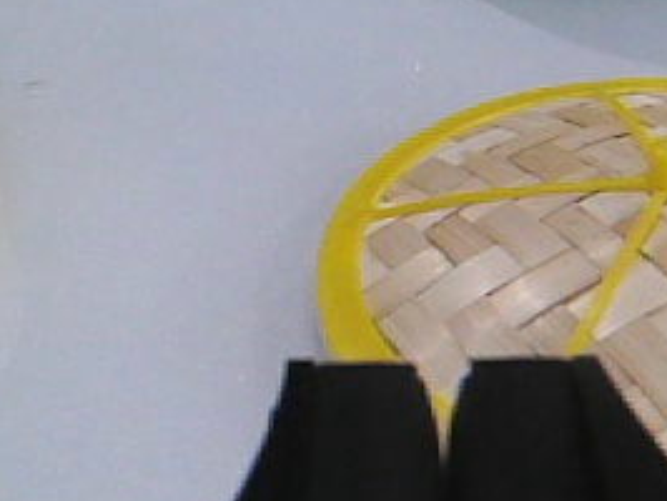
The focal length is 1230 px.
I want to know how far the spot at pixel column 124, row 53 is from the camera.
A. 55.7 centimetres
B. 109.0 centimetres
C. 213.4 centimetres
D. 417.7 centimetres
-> A.
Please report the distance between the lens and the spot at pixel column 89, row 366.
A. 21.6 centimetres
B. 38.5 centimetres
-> B.
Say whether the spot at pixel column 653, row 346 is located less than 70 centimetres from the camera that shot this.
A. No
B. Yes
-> B.
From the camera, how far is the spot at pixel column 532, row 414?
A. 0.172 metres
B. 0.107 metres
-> B.
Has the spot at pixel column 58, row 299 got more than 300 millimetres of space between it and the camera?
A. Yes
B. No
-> A.
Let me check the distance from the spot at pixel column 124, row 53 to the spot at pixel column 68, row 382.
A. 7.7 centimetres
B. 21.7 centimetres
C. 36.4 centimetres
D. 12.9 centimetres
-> B.
